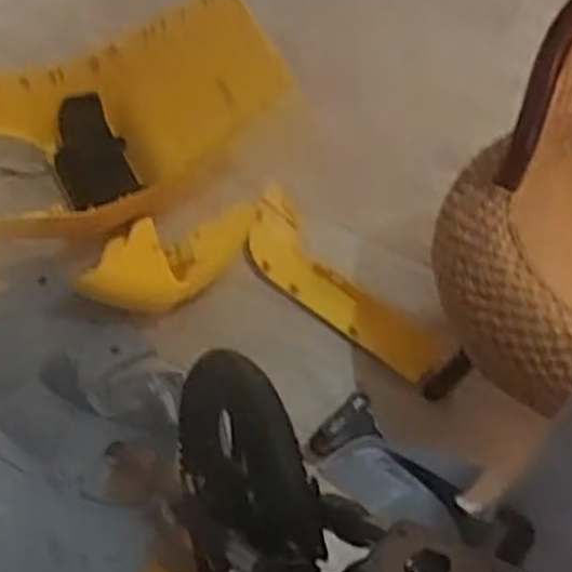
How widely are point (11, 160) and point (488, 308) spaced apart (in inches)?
33.60

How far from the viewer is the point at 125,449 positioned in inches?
47.61

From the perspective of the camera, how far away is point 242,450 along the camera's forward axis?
1.039 metres

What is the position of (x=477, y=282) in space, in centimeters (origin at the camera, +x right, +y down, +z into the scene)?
(24.8, -0.2, 116.3)

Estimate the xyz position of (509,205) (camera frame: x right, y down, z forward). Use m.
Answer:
(0.300, -0.106, 1.219)

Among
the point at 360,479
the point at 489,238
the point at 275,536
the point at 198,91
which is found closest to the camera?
the point at 360,479

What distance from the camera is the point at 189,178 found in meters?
1.465

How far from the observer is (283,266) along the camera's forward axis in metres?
1.454

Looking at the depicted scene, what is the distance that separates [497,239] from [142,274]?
0.525 m

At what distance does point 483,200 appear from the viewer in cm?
122.6

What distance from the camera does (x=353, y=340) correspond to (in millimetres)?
1457

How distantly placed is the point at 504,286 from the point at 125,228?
61.9 centimetres

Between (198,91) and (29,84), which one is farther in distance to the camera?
(198,91)

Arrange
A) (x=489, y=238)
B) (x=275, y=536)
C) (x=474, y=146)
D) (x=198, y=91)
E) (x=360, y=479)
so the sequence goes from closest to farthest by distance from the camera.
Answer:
1. (x=360, y=479)
2. (x=275, y=536)
3. (x=489, y=238)
4. (x=198, y=91)
5. (x=474, y=146)

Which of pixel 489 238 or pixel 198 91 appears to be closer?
pixel 489 238

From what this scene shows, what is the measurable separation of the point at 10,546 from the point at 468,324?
0.658m

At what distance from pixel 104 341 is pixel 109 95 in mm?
430

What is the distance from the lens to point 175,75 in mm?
1486

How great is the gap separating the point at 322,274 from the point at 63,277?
43.6cm

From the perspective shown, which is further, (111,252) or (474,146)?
(474,146)

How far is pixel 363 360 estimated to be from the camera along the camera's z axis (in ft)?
4.727

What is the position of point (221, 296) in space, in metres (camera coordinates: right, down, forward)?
(-0.108, 0.018, 1.416)

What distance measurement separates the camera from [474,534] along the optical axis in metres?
0.795
